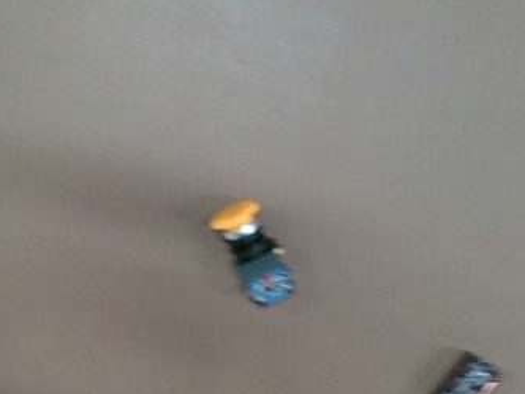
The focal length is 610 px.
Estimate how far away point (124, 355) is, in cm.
53.2
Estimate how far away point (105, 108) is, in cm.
47.4
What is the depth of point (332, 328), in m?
0.519
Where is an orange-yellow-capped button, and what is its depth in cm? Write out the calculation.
Position in the image: (239, 214)
Edges: (209, 224), (260, 207)
Apparent span = sqrt((260 - 209)**2 + (224 - 207)**2) = 54 px
Physical span ~ 4.1 cm
Depth = focal length * physical span / apparent span = 610 * 4.1 / 54 = 46.3 cm
